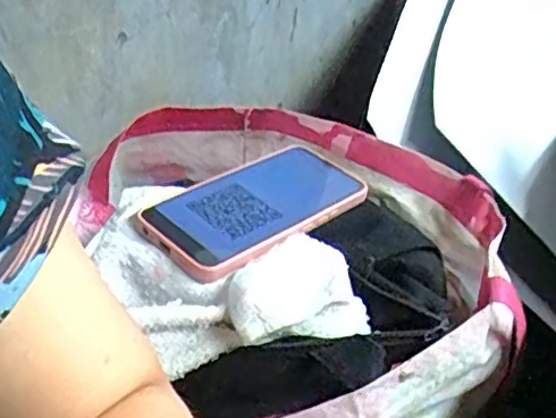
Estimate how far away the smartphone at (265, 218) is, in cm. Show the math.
Edges: (164, 252), (346, 170)
Real span across the line of sight ~ 14.4 cm
Span in pixels = sqrt((346 - 164)**2 + (252 - 170)**2) = 200 px
Focal length ~ 680 px
Depth = focal length * real span / span in pixels = 680 * 14.4 / 200 = 49.0 cm
